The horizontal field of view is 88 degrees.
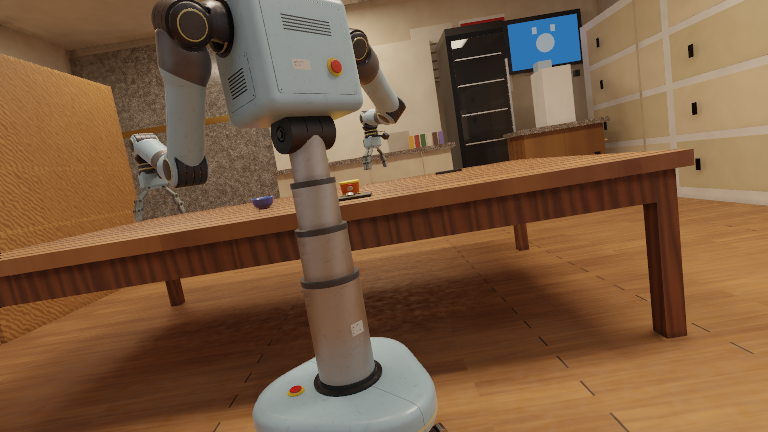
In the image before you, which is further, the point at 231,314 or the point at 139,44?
the point at 139,44

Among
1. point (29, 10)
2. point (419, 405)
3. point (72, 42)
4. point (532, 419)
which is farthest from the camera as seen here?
point (72, 42)

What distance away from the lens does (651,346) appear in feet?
4.936

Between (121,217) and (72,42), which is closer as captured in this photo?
(121,217)

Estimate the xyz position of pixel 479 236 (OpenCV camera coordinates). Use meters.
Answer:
(0.955, 0.205, 3.957)

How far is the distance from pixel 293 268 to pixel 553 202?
114.11 inches

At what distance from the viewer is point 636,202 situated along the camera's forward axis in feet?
4.831

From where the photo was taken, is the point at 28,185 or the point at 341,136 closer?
the point at 28,185

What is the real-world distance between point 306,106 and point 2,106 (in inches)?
146.64

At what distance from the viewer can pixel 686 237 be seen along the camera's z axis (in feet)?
9.215

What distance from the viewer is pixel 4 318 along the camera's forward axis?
2941 millimetres

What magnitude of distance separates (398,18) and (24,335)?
5.999 metres

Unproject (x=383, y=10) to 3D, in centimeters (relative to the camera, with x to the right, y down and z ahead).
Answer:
(-0.8, -325.8, 627.2)

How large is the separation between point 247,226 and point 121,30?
6283 millimetres

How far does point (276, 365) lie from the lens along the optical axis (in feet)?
6.080

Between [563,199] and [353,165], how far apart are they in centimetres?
399.9

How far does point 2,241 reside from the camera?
9.907 ft

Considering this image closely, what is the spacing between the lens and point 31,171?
3.368 m

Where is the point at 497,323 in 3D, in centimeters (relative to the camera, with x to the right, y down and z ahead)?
(55.0, 52.1, 191.8)

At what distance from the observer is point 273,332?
7.463 ft

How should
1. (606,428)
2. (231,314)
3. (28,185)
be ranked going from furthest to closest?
(28,185) → (231,314) → (606,428)

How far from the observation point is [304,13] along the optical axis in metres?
0.949

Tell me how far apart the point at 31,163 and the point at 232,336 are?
104.01 inches
